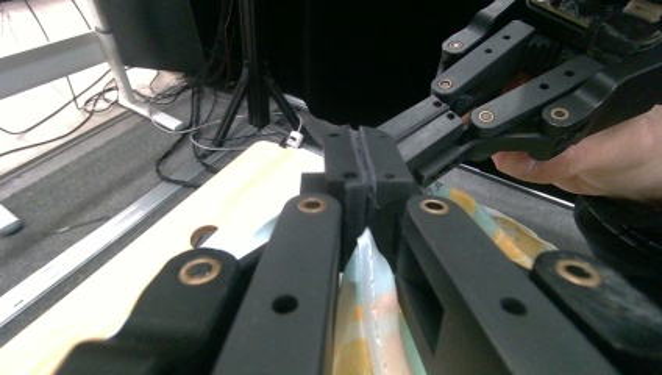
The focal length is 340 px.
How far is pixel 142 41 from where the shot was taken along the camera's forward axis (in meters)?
1.70

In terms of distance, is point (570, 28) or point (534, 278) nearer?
point (534, 278)

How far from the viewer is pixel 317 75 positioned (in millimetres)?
1604

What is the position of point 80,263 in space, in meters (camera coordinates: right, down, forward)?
(-0.837, 0.252, 1.122)

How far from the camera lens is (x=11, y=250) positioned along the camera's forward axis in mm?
1137

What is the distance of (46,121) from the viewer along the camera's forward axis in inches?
63.94

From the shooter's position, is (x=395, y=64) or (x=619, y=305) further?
(x=395, y=64)

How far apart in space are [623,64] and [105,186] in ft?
5.37

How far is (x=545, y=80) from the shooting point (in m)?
0.13

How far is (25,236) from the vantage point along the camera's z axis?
1181 mm

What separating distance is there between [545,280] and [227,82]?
209.7cm

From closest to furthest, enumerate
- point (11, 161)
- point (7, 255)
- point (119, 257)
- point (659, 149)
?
1. point (659, 149)
2. point (119, 257)
3. point (7, 255)
4. point (11, 161)

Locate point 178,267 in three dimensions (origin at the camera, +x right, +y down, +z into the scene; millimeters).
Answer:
(-28, 15, 63)

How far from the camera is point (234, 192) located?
0.60m

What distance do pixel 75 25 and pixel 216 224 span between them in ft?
5.32

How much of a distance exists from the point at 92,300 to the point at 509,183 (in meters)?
1.78

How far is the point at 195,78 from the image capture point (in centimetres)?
196.8

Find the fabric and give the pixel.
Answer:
[369, 297]
